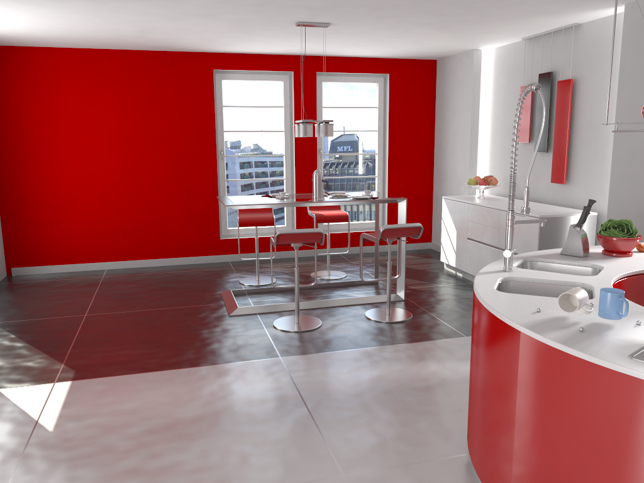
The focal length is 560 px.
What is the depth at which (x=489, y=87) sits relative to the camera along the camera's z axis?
6738 millimetres

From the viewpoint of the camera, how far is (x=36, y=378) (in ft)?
12.2

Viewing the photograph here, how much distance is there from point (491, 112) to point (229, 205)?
3646 millimetres

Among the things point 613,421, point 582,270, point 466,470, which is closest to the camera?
point 613,421

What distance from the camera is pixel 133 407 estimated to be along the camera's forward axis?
3.29 metres

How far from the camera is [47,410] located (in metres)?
3.26

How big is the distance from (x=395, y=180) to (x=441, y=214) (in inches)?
31.1

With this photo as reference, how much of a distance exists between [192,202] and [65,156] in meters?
1.54

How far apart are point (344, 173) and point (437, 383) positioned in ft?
14.5

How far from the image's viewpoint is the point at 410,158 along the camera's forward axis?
769 centimetres

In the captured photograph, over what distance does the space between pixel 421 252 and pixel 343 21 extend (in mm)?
3646

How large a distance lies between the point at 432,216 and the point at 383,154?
1.14 m

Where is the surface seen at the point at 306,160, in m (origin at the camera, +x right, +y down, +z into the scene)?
(-0.20, -1.06, 7.30)

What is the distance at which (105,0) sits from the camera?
4222 millimetres

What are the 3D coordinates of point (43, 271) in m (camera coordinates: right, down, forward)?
(-3.33, 0.36, 6.65)

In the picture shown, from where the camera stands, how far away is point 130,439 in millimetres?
2946

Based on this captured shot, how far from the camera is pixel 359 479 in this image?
258 cm

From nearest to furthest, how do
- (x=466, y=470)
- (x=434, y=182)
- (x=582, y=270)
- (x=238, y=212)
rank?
1. (x=466, y=470)
2. (x=582, y=270)
3. (x=238, y=212)
4. (x=434, y=182)

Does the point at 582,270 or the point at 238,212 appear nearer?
the point at 582,270

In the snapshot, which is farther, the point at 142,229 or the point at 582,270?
the point at 142,229

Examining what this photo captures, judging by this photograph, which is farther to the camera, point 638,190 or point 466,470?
point 638,190

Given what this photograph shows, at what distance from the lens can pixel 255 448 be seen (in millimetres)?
2853

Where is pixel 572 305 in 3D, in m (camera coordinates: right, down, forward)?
(0.97, 0.25, 2.17)
